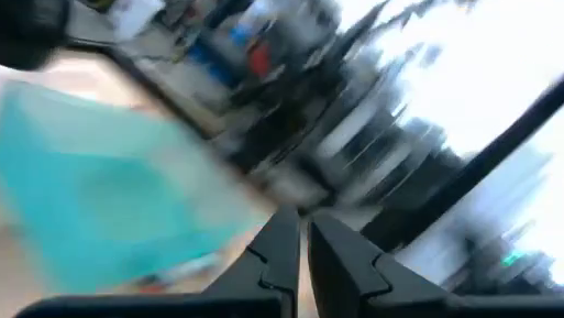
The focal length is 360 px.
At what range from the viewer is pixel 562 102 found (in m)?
0.745

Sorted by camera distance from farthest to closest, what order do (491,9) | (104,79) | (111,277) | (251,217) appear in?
(491,9), (104,79), (251,217), (111,277)

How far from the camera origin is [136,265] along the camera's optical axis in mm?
300

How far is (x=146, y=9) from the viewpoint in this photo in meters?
3.765

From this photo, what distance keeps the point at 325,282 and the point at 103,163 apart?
1.018 ft

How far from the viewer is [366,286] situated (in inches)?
2.46

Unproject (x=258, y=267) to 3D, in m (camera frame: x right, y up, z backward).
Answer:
(-0.004, -0.021, -0.067)

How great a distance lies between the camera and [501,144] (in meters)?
0.763

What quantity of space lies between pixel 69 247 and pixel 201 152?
251 millimetres

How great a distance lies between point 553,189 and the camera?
172.1cm

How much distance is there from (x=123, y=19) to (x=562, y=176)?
3986mm

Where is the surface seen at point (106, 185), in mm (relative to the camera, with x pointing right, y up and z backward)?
(-158, -24, -314)

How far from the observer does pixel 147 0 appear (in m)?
3.733

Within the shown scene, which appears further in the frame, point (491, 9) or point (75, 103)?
point (491, 9)

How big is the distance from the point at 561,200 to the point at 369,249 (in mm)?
2106

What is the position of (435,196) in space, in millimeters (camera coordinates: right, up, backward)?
(343, -83, -799)

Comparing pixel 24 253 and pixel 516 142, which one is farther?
pixel 516 142

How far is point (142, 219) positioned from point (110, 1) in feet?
13.626

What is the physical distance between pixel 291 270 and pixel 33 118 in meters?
0.307

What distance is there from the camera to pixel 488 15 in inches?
86.64

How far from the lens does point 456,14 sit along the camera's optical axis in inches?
89.11

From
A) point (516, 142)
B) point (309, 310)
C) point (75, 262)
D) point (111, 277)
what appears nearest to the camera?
point (75, 262)

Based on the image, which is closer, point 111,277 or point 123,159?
point 111,277
